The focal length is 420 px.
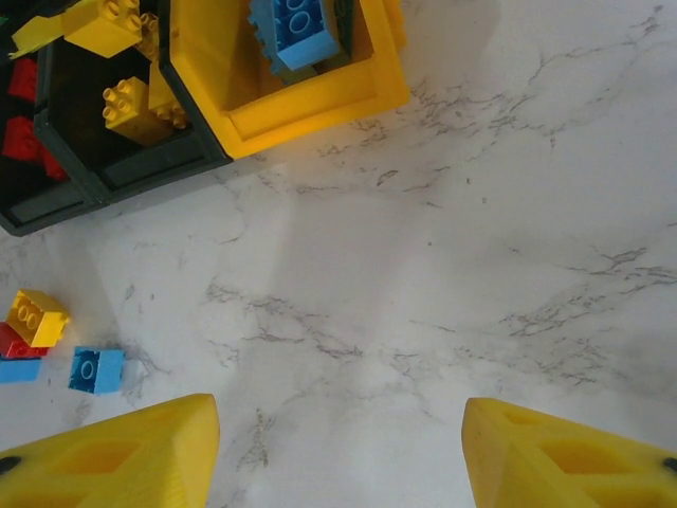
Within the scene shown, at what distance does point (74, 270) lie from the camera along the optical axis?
367mm

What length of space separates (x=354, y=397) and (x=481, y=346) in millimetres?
77

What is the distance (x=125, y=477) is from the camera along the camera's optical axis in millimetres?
59

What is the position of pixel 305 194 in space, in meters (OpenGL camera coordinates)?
(-0.022, 0.042, -0.276)

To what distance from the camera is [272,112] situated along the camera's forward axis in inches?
9.71

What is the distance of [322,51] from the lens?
231 millimetres

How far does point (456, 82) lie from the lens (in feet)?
0.802

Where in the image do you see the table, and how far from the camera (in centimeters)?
(476, 243), 22.4 centimeters

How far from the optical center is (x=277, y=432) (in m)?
0.255

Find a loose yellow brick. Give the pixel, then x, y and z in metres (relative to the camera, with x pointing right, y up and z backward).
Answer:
(38,316), at (-0.251, -0.050, -0.345)

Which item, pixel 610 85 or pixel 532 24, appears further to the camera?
pixel 532 24

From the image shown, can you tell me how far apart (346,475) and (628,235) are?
0.627 feet

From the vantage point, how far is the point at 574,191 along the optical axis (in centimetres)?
20.7

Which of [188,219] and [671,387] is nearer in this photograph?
[671,387]

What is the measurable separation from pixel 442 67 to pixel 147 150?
201 mm

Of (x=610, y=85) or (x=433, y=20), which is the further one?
(x=433, y=20)

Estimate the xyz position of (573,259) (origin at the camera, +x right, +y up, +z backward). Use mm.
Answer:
(115, -1, -203)

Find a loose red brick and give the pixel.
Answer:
(15,341)

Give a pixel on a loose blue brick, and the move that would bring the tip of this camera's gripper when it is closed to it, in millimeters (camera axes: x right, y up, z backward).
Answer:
(96, 369), offset (-179, -47, -211)

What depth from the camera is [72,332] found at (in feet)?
1.160

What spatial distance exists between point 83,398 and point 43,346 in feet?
0.189
